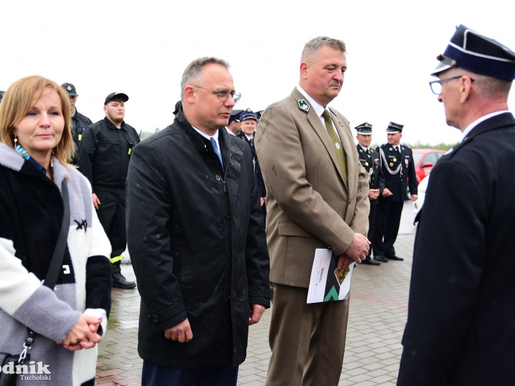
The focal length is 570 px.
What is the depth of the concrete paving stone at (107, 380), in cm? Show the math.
Edge pixels: (95, 379), (124, 379)
True size ≈ 22.0 cm
Apparent size = 124 - 95 = 29 px
Depth = focal length * true size / apparent size = 570 * 22.0 / 29 = 432.4 cm
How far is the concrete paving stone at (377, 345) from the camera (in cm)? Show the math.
Edge pixels: (365, 344), (390, 344)
True size ≈ 23.7 cm
Apparent size = 390 - 365 = 25 px
Depth = focal length * true size / apparent size = 570 * 23.7 / 25 = 540.4 cm
